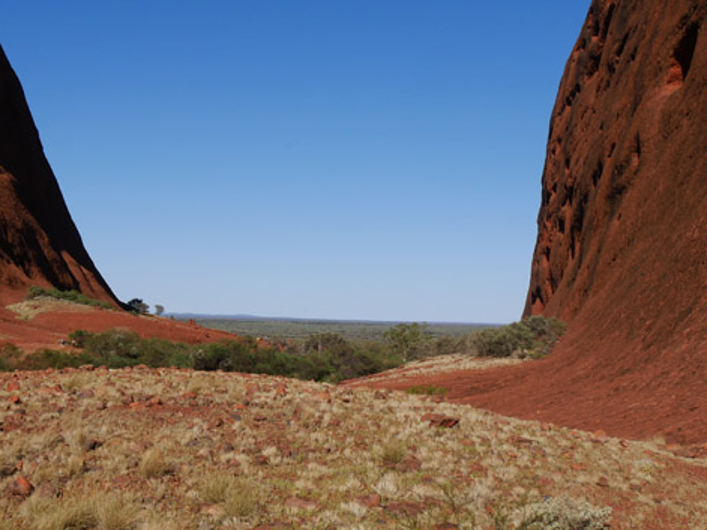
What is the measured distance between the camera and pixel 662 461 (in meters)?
9.79

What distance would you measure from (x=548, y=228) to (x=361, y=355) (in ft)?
56.5

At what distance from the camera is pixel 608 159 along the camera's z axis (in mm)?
30715

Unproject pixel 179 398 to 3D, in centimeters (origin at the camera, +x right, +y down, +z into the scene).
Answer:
(-277, 212, 1008)

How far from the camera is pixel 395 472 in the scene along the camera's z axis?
808 centimetres

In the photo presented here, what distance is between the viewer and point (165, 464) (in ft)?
23.8

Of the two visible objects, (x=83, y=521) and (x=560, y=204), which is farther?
(x=560, y=204)

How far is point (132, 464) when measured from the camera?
23.8 ft

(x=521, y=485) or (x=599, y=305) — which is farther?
(x=599, y=305)

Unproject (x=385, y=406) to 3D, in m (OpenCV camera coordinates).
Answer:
(0.51, 2.44, 11.29)

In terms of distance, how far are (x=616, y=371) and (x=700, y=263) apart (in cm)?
318

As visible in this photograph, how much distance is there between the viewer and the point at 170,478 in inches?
278

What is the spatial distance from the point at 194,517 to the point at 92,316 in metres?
35.9

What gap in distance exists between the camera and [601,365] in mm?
17982

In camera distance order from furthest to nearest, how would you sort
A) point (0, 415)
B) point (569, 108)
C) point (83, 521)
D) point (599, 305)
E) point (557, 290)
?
point (569, 108) → point (557, 290) → point (599, 305) → point (0, 415) → point (83, 521)

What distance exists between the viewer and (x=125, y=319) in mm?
39014

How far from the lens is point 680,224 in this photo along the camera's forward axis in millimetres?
18798

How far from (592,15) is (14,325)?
1584 inches

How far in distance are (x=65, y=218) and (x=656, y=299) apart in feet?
193

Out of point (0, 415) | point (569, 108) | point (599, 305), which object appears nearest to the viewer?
point (0, 415)

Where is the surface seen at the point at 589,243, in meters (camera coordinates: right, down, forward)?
(10.63, -0.89, 31.43)

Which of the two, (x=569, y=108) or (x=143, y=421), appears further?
(x=569, y=108)

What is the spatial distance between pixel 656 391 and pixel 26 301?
41.2 m
